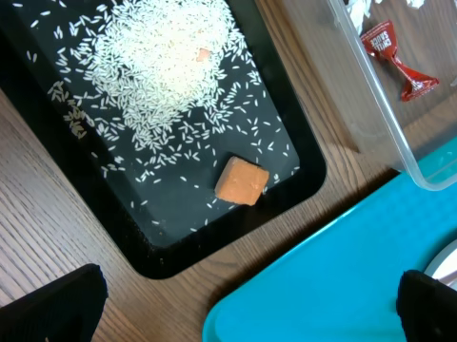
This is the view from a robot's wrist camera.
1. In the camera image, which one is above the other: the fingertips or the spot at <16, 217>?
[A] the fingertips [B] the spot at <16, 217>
B
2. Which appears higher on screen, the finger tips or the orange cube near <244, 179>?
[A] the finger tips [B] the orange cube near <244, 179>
B
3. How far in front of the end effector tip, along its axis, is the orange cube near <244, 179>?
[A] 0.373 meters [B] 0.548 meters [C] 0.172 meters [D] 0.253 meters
C
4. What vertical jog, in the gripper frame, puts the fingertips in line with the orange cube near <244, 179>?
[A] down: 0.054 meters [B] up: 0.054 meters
A
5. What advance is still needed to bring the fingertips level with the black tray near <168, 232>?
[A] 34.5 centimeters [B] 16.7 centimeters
B
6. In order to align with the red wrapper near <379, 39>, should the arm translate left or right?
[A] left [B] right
B
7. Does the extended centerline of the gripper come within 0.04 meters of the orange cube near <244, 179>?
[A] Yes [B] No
B
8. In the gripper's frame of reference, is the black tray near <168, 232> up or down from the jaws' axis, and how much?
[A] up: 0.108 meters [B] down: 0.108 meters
B
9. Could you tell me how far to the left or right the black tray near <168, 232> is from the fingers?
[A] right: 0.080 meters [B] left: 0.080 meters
B
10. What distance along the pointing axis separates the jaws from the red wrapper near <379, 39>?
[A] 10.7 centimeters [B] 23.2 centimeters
B
